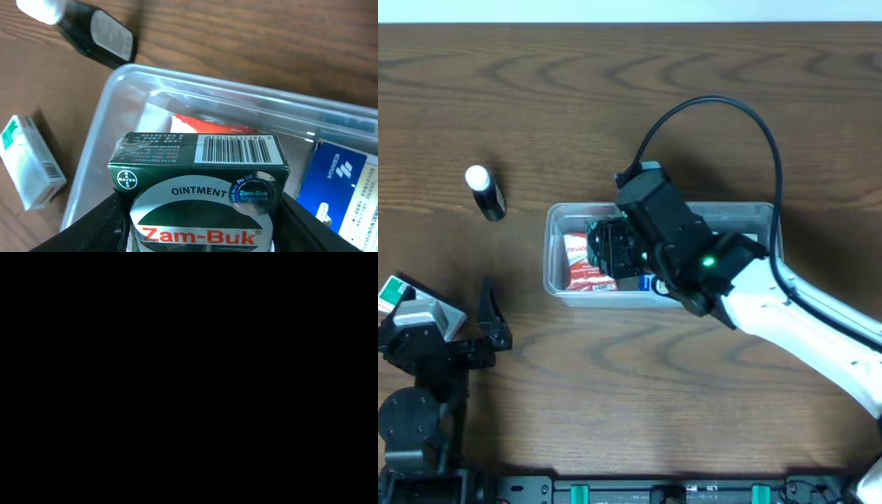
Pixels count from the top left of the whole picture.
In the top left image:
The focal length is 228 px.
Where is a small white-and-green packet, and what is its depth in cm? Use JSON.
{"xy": [28, 162], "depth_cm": 27.4}
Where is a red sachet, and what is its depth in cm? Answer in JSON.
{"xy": [210, 124], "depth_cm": 18.7}
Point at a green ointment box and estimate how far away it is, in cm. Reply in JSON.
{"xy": [204, 189], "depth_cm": 7.5}
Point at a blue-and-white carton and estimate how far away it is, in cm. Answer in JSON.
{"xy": [357, 189], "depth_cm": 14.2}
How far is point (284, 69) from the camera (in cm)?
20.2
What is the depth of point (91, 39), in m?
0.213
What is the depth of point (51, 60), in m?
0.336
